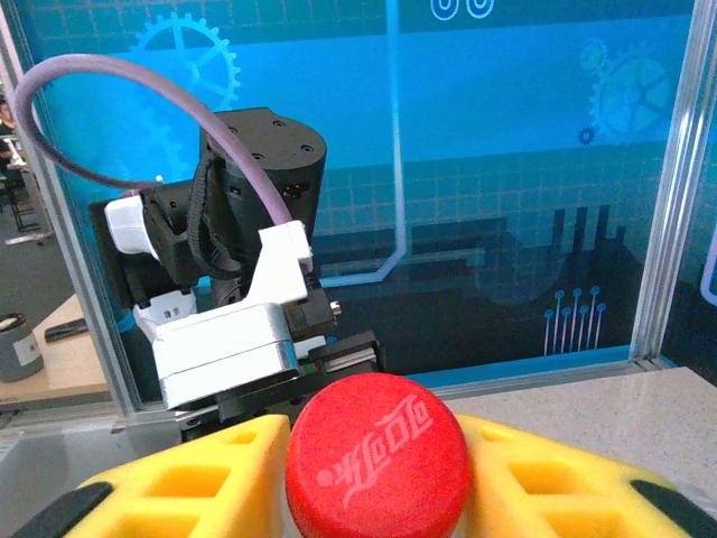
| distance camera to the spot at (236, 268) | 9.3in |
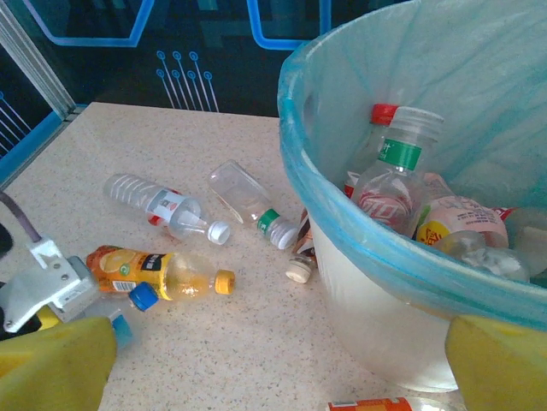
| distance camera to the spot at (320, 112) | 11.1in |
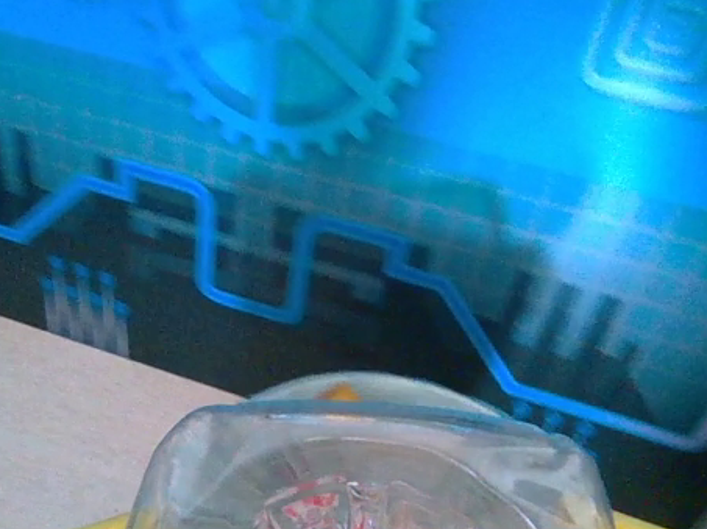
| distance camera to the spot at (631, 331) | 24.2in |
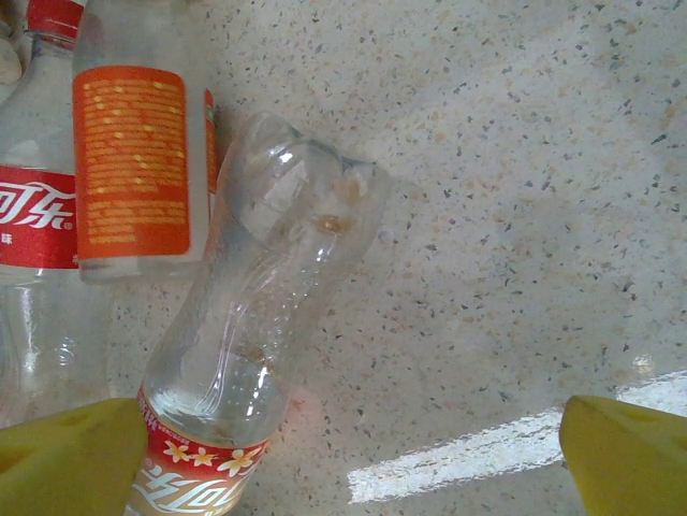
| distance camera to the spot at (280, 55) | 7.7in |
